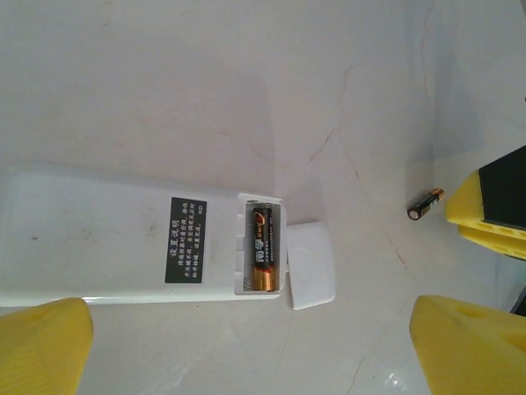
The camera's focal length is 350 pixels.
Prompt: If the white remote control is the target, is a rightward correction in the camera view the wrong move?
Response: Yes.

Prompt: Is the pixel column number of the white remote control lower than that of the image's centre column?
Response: Yes.

